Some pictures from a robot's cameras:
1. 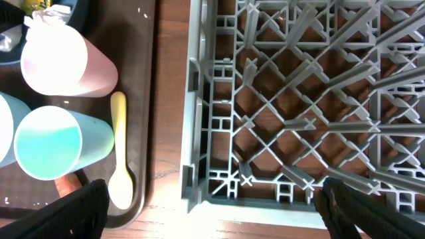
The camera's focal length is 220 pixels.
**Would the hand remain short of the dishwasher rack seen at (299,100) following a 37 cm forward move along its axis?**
No.

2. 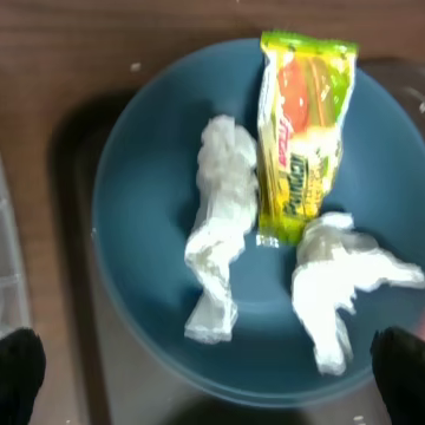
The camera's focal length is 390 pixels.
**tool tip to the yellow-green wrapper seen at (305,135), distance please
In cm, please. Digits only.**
17.5

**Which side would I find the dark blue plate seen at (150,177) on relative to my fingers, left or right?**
left

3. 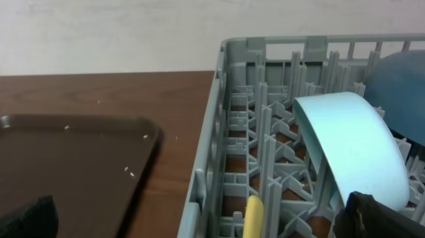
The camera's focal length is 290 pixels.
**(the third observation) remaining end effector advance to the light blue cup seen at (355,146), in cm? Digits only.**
9.4

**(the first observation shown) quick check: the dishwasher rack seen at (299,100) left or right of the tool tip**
right

